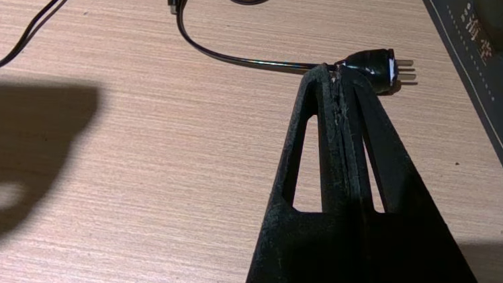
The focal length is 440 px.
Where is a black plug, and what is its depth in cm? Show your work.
Pixel: (374, 63)
Opposite edges: (372, 50), (379, 93)
Size in pixels = √((379 − 372)² + (93 − 50)²) = 44 px
True size ≈ 3.4 cm
Depth = focal length × true size / size in pixels = 440 × 3.4 / 44 = 34.0 cm
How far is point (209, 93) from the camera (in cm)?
33.1
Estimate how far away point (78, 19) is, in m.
0.37
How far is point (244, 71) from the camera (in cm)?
34.3
